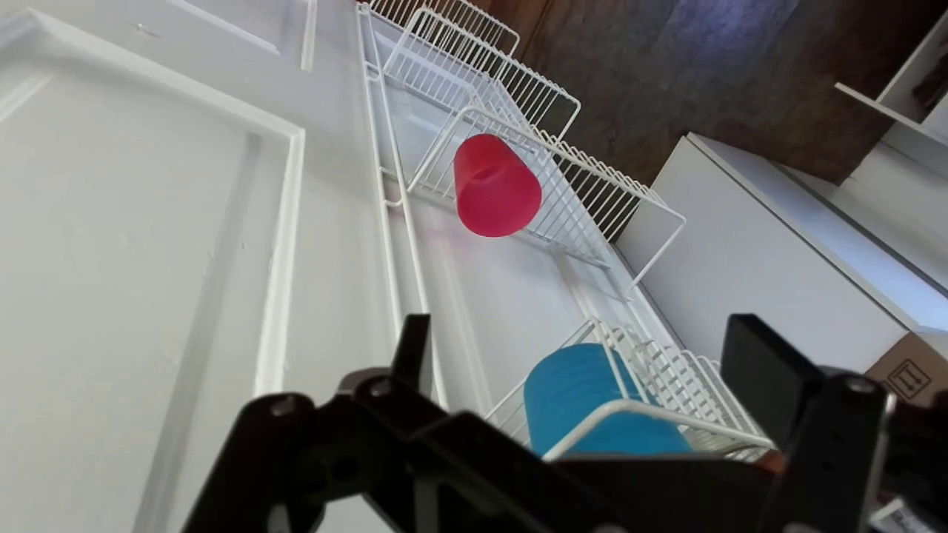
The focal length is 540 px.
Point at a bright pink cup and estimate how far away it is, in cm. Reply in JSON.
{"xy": [495, 182], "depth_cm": 48.6}
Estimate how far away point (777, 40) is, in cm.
139.1
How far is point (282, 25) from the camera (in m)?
0.78
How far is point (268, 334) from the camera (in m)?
0.32
